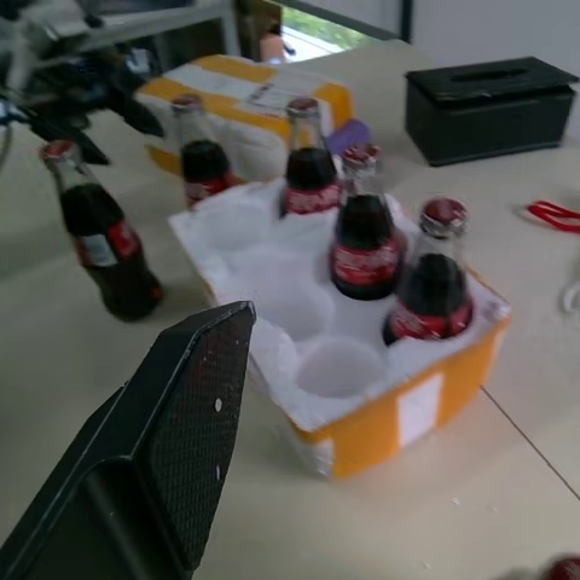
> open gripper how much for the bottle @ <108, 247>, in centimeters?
Approximately 4.7 centimeters.
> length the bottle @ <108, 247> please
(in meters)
I'd guess 0.167 meters.
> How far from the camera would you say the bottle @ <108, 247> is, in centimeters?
Approximately 39.8 centimeters.
